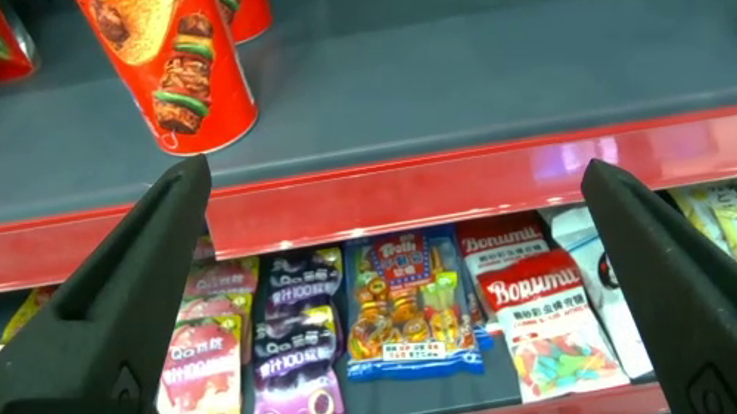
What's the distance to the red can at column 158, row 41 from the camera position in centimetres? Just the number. 22.3
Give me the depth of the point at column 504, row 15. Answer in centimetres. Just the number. 34.8
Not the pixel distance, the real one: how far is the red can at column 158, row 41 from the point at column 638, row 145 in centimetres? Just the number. 24.8
